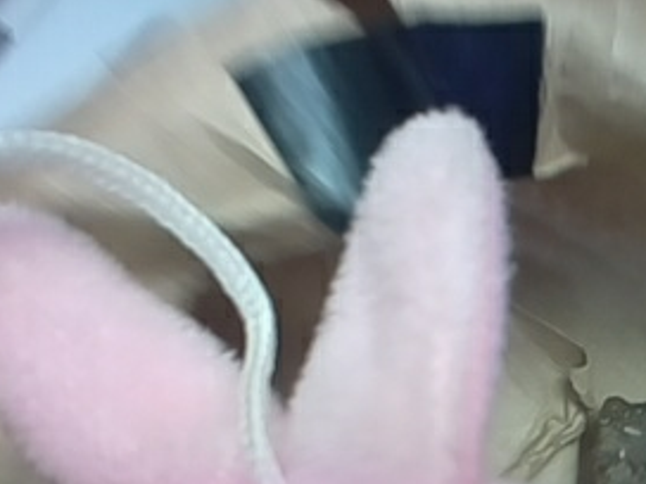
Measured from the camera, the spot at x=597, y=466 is 166 mm away.
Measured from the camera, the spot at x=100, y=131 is 95 mm away.
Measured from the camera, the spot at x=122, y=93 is 98 mm away.
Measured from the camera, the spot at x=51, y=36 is 239 mm away.
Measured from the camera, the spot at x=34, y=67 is 236 mm away.
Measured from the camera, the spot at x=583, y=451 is 178 mm away.
